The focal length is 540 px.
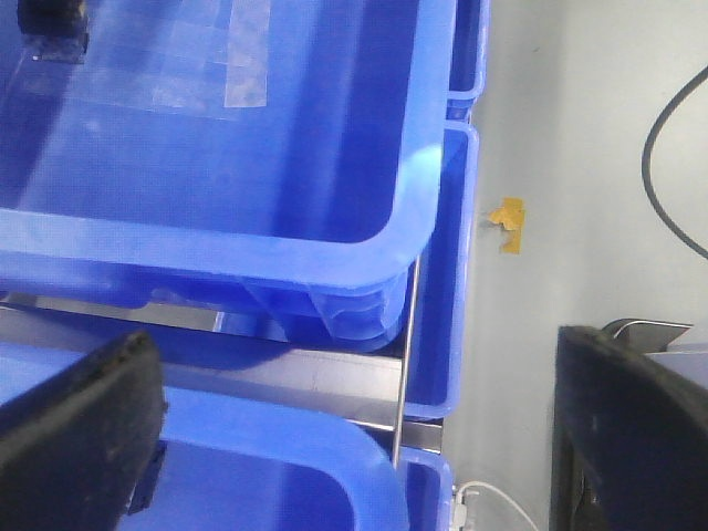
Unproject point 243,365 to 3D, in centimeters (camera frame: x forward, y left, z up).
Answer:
(30.5, 6.2, -7.0)

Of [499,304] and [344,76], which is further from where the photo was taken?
[499,304]

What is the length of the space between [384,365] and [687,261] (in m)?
0.994

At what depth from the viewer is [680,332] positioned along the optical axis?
970 millimetres

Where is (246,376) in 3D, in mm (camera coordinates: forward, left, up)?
(303, 61, -76)

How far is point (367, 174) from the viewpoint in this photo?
0.367m

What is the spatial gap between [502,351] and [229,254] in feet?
3.151

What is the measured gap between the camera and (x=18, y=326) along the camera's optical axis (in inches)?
11.71

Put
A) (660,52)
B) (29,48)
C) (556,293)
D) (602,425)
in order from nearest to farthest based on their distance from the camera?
(602,425) < (29,48) < (556,293) < (660,52)

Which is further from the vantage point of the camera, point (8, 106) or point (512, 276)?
point (512, 276)

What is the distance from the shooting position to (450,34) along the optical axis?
0.691 ft

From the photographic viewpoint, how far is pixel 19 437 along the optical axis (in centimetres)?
6.9

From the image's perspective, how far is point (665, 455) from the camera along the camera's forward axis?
0.072 metres

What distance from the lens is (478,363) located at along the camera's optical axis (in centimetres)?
105.8

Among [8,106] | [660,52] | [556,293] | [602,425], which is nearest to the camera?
[602,425]

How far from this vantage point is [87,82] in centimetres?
40.6

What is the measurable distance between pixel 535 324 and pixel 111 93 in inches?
35.33

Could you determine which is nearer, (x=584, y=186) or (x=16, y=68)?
(x=16, y=68)

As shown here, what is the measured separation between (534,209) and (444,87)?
1.030 metres

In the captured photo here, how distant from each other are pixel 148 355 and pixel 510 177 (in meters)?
1.185

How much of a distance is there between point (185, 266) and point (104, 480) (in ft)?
0.328

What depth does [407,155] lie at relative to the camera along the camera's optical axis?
192mm

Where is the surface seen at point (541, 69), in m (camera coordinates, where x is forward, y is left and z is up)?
(1.298, -0.443, 0.408)
